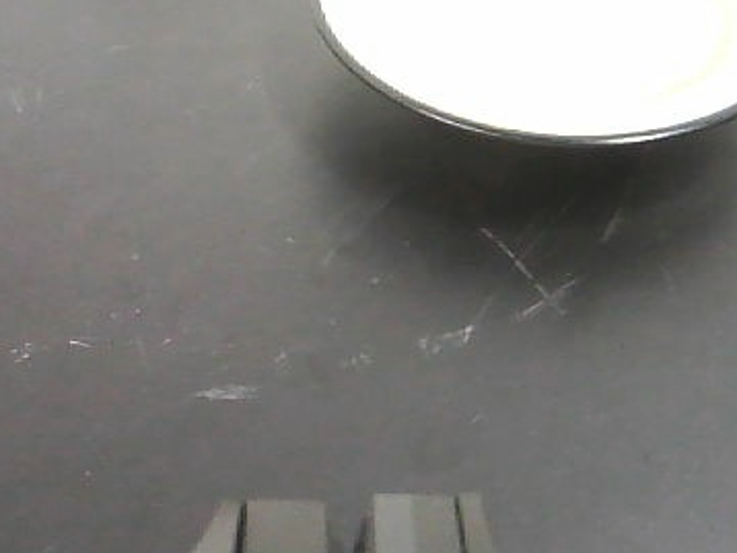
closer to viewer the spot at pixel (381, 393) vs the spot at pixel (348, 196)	the spot at pixel (381, 393)
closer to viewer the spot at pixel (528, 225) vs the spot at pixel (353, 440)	the spot at pixel (353, 440)
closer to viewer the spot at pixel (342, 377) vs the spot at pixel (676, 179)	the spot at pixel (342, 377)
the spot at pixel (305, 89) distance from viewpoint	52.3 cm
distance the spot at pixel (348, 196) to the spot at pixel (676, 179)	15.0 cm
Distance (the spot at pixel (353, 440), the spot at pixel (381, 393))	2.4 cm
